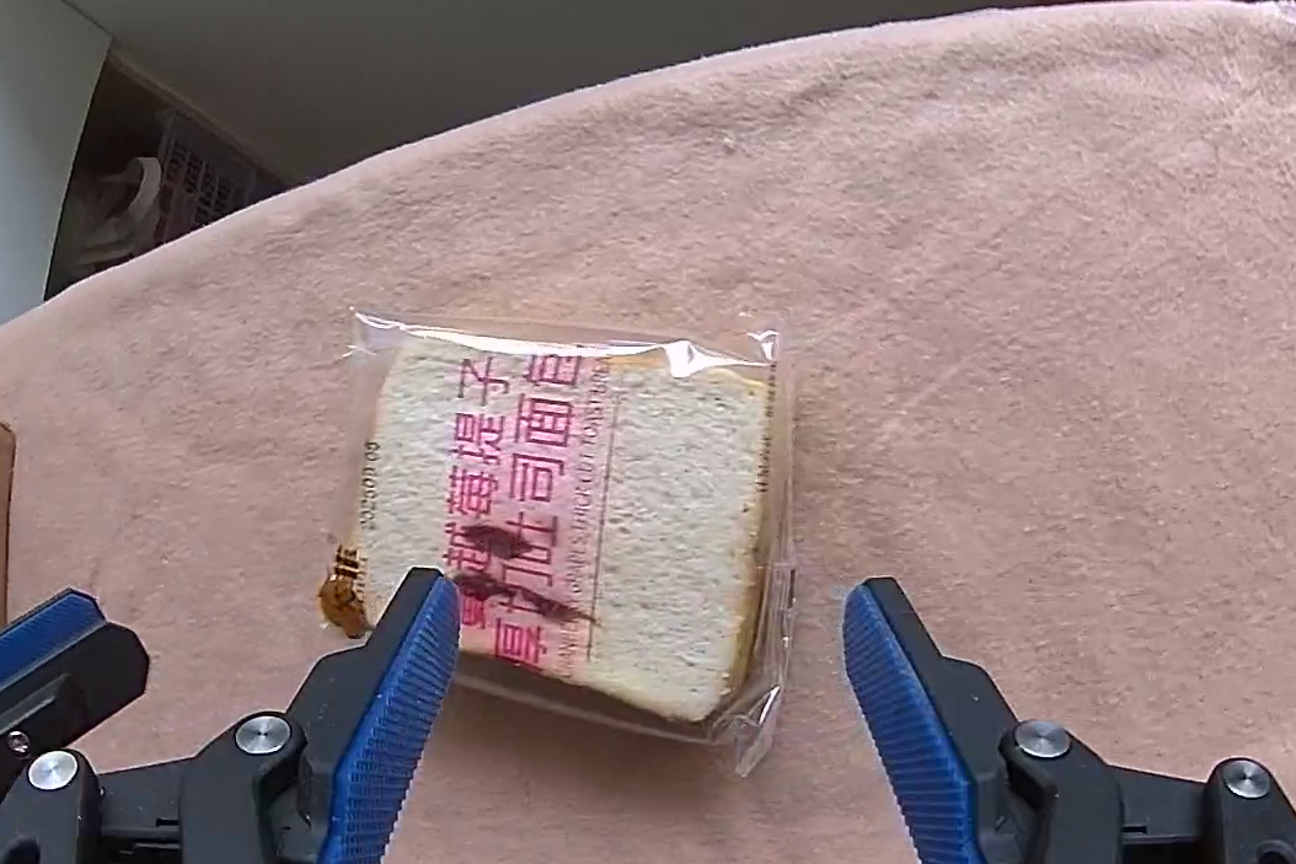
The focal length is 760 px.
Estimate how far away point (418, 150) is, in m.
0.239
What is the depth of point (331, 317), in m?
0.236
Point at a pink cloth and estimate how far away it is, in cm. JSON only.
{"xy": [1094, 279], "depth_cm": 16.9}
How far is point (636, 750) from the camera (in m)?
0.179
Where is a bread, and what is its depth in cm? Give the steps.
Pixel: (589, 500)
Endpoints: (545, 677), (581, 354)
Size in the image = sqrt((581 - 545)^2 + (677 - 354)^2) = 325 px
Real size ≈ 7.2 cm
Depth = focal length * real size / size in the image = 760 * 7.2 / 325 = 16.8 cm
